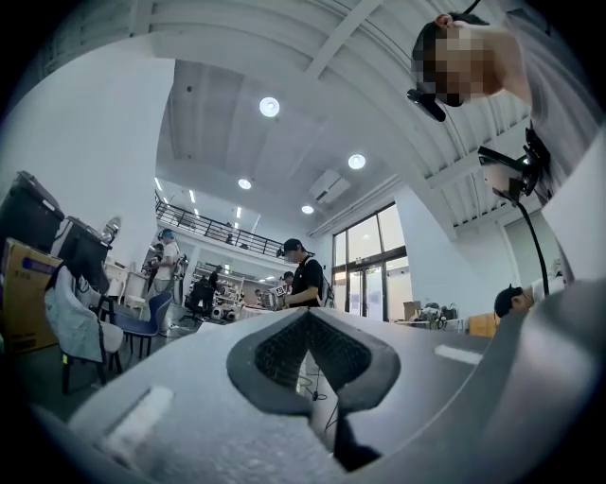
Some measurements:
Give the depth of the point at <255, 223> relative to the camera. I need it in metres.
Approximately 7.569 m.
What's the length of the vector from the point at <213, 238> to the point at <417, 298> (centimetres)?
It's about 709.7 cm.
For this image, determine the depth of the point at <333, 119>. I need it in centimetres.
That's 100.7 cm.
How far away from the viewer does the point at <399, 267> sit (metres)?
Roughly 3.819 m from the viewpoint.
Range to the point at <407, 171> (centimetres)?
136.1 cm from the camera.
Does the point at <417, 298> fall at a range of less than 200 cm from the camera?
no
